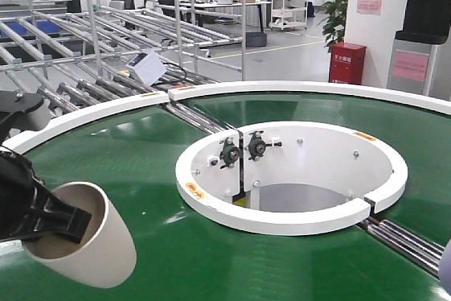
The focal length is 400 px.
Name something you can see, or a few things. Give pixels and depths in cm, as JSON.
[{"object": "grey water dispenser", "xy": [426, 61], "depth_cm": 332.0}]
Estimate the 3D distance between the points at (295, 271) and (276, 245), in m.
0.081
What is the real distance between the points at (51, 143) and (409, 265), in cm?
114.4
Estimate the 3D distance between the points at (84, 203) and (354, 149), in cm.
101.7
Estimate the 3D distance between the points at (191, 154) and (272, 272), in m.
0.500
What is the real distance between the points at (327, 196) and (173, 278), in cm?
181.2
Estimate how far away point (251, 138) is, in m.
1.327
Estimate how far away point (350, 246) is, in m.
0.833
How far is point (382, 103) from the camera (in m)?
1.741
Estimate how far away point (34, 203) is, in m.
0.323
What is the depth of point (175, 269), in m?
0.769
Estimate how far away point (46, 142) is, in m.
1.297
